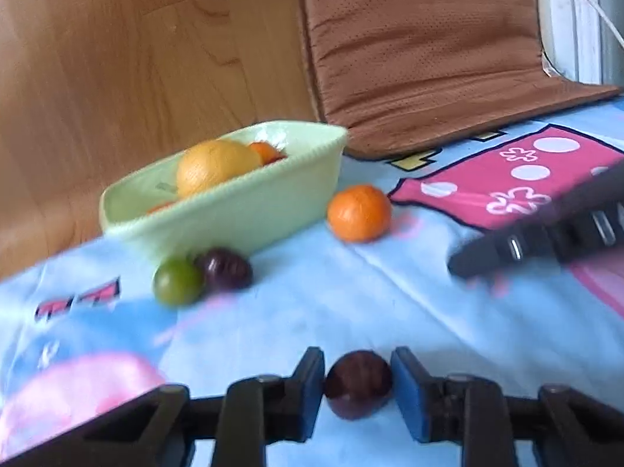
the dark plum physical width:
25 millimeters.
depth to the dark plum:
141 millimeters.
the large orange depth from viewpoint:
289 millimeters.
distance camera to the cartoon blanket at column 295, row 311:
218 millimeters.
